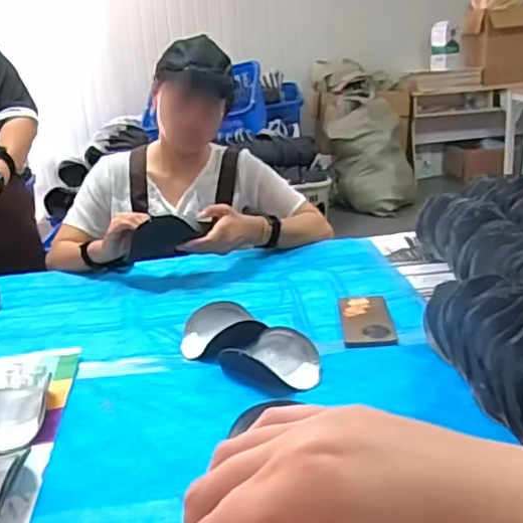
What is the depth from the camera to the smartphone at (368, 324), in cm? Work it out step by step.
Edges: (340, 323), (394, 323)
True span across the line of sight ≈ 8.1 cm
Span in pixels = 394 - 340 = 54 px
Focal length ≈ 630 px
Depth = focal length * true span / span in pixels = 630 * 8.1 / 54 = 94.5 cm
